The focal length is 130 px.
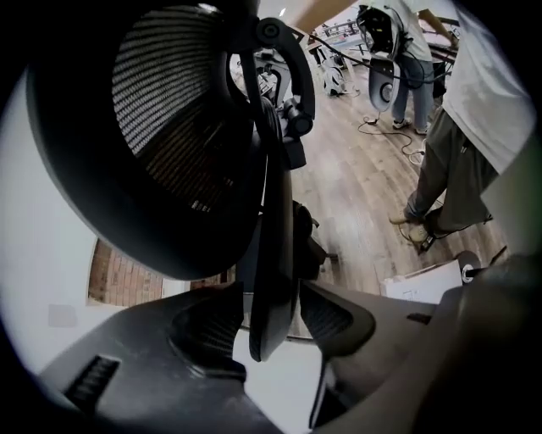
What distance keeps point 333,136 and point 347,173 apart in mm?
652

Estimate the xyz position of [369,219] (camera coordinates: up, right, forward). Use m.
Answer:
(-0.023, 0.782, 0.885)

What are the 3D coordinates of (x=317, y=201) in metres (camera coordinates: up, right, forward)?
(0.158, 0.445, 1.229)

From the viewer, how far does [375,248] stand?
79.3 centimetres

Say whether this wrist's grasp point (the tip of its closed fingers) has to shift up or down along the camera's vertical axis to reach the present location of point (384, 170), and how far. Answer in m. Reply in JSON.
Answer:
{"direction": "up", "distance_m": 0.477}

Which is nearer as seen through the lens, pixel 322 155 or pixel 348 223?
pixel 348 223

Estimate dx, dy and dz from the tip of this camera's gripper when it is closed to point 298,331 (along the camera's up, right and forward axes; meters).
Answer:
(-0.924, 0.215, 0.759)

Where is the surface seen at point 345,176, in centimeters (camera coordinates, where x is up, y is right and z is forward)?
(39.9, 71.5, 113.0)

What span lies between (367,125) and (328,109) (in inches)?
32.87

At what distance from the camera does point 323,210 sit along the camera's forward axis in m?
1.161

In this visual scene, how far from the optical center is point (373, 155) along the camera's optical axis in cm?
100.3

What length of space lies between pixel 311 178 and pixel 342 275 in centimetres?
102.7

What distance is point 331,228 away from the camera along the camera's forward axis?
105.7cm

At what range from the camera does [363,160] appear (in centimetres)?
105.5

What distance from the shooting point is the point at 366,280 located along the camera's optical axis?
75.6 centimetres

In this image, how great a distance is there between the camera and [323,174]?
1.284 metres

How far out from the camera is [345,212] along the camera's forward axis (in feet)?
3.364

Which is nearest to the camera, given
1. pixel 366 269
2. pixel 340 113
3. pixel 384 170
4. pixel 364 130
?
pixel 366 269

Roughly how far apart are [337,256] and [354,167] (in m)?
0.878

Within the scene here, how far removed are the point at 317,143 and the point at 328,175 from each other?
1.875 feet

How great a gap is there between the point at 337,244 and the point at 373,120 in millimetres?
1525

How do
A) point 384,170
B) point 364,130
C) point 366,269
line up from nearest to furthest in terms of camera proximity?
point 366,269 < point 384,170 < point 364,130

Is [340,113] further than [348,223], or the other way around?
[340,113]

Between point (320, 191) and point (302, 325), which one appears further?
point (320, 191)

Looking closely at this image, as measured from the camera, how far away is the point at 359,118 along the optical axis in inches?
47.81

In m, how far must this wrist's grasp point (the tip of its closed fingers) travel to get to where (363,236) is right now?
1.049
